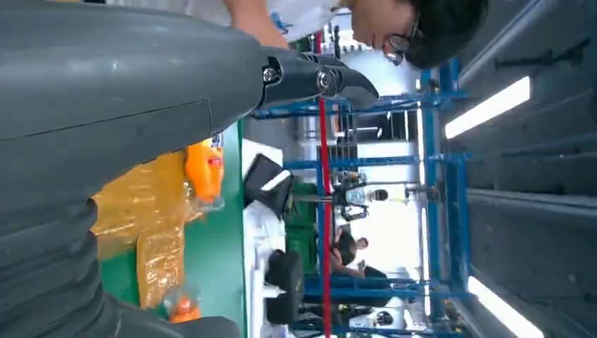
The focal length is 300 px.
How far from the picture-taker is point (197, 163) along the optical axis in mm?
558
